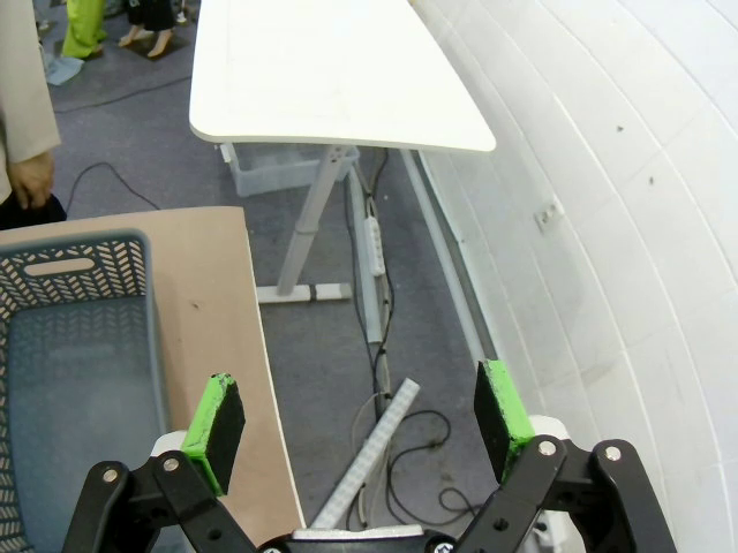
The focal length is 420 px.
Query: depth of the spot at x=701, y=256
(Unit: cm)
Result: Its depth is about 79.2 centimeters.
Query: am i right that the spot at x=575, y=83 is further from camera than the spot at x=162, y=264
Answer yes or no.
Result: yes
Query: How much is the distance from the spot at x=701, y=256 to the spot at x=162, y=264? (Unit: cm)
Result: Best guess: 111.2 centimeters.
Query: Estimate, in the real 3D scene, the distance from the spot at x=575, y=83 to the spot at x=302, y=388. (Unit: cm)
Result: Around 132.3 centimeters.
